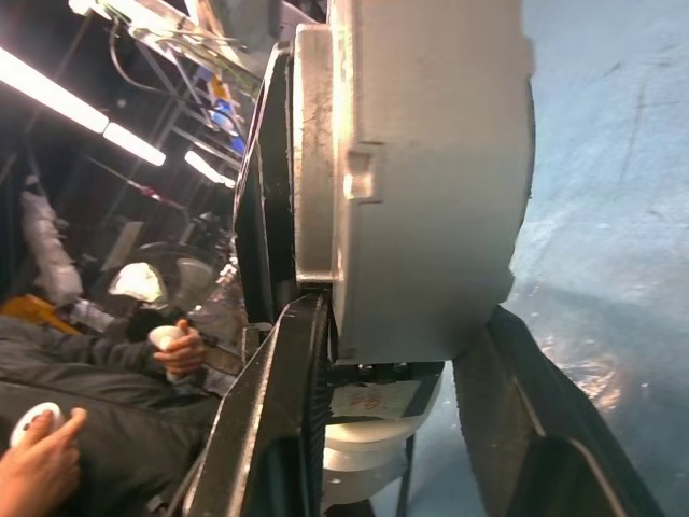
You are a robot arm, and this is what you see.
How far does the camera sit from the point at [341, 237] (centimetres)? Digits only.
6.7
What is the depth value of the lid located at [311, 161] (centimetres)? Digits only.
7.0
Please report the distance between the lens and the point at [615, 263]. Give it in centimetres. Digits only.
17.6
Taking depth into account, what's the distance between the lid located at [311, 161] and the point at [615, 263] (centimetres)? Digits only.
16.1
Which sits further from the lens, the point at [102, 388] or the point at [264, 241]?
point at [102, 388]
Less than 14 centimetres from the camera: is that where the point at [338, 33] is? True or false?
true
